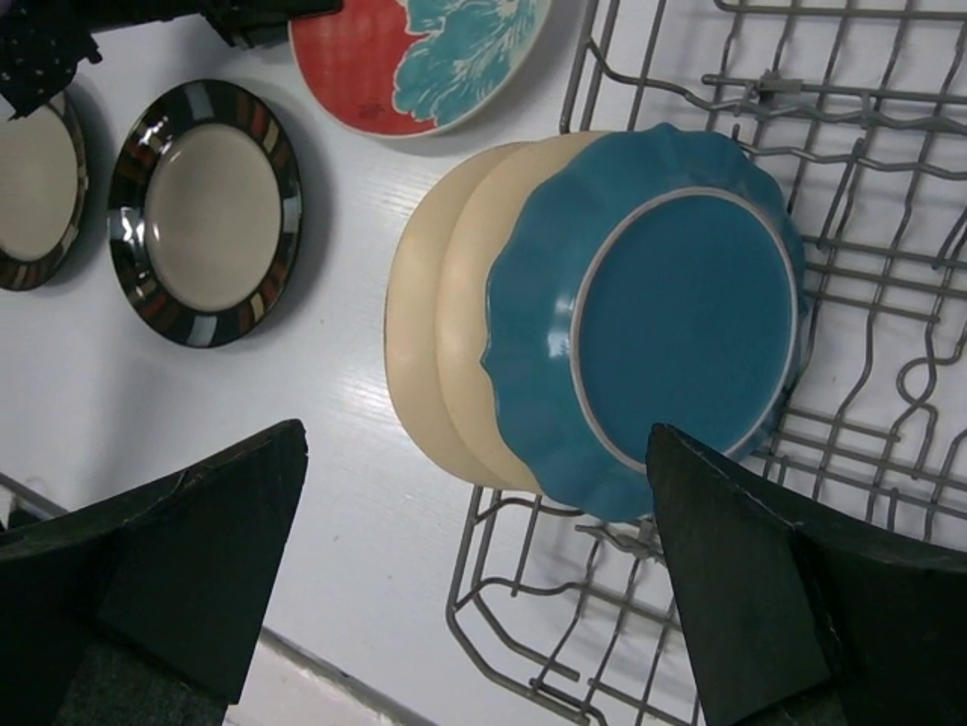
Looking down from my wrist, is the dish rack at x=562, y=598 off to my left? (yes/no)
Answer: no
Compute the lateral displacement of the teal plate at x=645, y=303 from the center of the fingertips. Report lengths in mm.
Answer: right by 74
I need the approach-axis distance from the fingertips to the teal plate. Report lengths in mm. Digits only.
Answer: 115
The dish rack: how far in front of the fingers, along the direction the hand points? Report lengths in mm. Digits only.
Answer: 58
